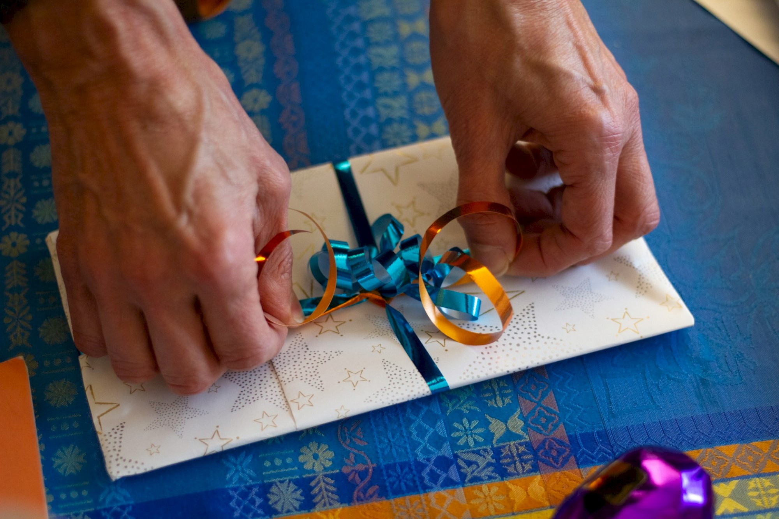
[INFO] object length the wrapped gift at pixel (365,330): 245 mm
